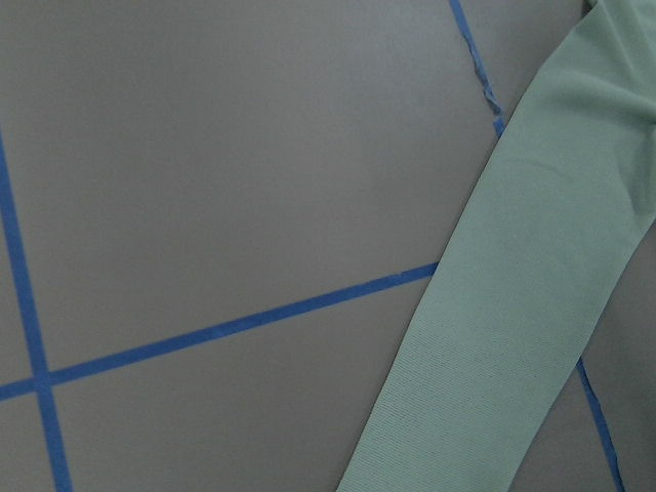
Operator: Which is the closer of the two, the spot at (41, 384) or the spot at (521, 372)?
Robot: The spot at (41, 384).
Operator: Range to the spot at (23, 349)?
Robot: 31.8 cm.
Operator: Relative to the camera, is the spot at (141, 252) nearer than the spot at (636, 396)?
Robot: Yep.
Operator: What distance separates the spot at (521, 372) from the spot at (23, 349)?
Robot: 36.8 cm.
